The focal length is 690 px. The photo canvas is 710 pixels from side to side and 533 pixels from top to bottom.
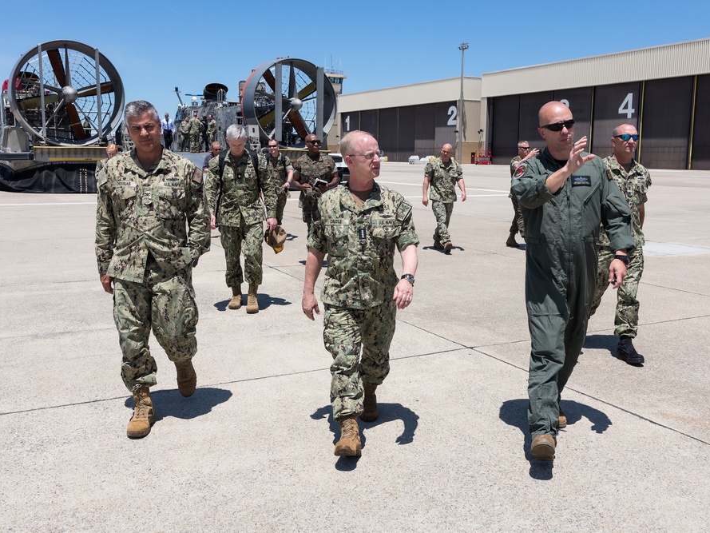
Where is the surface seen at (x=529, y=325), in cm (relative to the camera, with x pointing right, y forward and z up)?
(90, 355, -30)

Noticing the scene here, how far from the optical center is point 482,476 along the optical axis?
328 cm

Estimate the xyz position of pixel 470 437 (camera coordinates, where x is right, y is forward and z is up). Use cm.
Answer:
(62, 374, -92)

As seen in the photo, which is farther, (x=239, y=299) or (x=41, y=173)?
(x=41, y=173)

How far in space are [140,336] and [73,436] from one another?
24.6 inches

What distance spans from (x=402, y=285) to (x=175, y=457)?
1.44m

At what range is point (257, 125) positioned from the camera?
20735 mm

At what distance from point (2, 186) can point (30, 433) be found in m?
20.8

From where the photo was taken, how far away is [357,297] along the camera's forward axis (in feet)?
11.4

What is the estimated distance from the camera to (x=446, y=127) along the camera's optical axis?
6400 centimetres

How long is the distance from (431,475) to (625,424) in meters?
1.31

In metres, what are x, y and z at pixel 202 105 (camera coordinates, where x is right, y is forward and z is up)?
(-5.45, 25.00, 5.77)

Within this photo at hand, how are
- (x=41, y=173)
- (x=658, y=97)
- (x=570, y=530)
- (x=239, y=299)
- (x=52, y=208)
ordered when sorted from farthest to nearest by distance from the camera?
1. (x=658, y=97)
2. (x=41, y=173)
3. (x=52, y=208)
4. (x=239, y=299)
5. (x=570, y=530)

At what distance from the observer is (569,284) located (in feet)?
11.4

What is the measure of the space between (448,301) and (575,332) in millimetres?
3506

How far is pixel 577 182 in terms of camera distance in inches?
136

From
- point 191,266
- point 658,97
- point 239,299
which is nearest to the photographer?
point 191,266

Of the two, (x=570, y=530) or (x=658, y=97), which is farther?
(x=658, y=97)

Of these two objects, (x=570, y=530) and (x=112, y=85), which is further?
(x=112, y=85)

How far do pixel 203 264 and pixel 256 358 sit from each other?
4.59 m

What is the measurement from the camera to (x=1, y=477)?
3.29 m

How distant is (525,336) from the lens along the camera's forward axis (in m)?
5.79

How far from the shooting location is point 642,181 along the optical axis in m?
5.53
